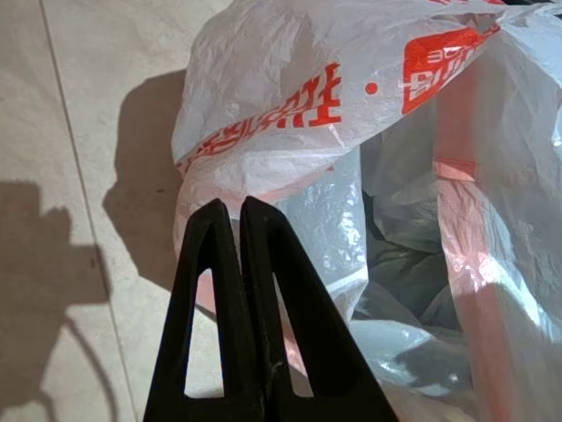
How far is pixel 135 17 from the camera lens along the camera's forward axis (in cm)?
60.3

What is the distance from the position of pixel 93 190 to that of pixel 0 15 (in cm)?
19.9

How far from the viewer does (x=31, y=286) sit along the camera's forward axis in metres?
0.567

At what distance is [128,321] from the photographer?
590mm

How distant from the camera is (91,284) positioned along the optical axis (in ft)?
1.909

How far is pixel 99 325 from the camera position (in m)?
0.583

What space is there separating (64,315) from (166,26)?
314mm

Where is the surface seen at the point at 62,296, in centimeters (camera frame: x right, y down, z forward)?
(-22.3, 8.7, 57.4)

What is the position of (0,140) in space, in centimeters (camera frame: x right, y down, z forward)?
(-28.2, -7.2, 56.4)

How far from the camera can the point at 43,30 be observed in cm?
57.9

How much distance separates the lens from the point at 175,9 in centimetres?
61.3

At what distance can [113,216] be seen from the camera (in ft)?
1.935

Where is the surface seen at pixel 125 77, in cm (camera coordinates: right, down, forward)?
(-16.1, -13.7, 59.8)

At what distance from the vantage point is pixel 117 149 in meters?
0.593
